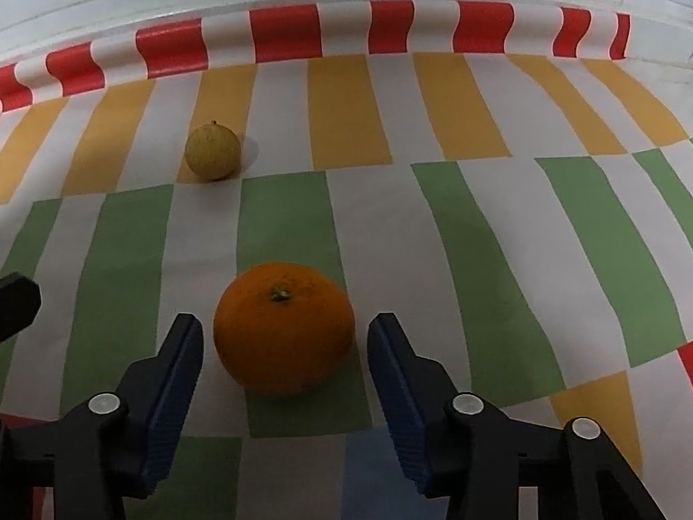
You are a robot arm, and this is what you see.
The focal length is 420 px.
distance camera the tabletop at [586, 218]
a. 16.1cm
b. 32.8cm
a
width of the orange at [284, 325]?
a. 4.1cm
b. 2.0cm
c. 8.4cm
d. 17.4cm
a
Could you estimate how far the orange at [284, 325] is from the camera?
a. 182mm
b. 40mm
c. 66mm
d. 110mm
d
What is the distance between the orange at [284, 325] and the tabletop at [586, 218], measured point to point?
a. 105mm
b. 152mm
b
